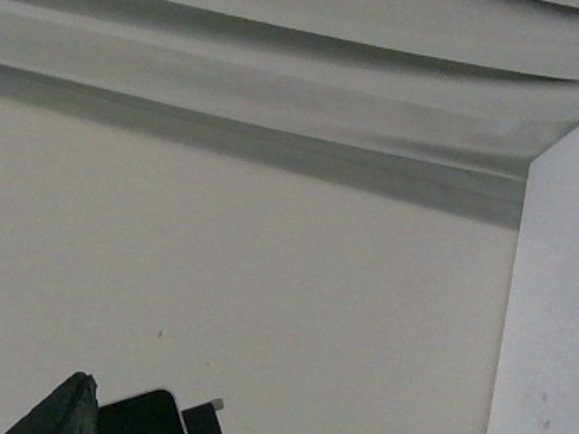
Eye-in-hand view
Point column 268, row 291 and point column 335, row 84 differ in depth, and the closer of them is point column 335, row 84.
Point column 224, row 236 lies at a distance from point column 9, row 74 of about 35.2 centimeters.
As the crow flies, point column 268, row 291 to point column 270, row 165 is 16.3 centimeters.
Point column 396, row 115 has a depth from the camera of 78.3 centimeters.
